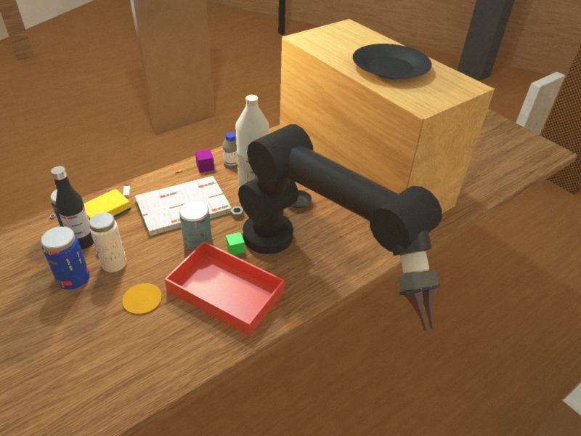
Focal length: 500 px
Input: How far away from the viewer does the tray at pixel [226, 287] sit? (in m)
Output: Roughly 1.191 m.
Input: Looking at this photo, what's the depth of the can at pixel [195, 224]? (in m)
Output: Maybe 1.216 m.
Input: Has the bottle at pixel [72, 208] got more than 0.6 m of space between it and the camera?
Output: yes
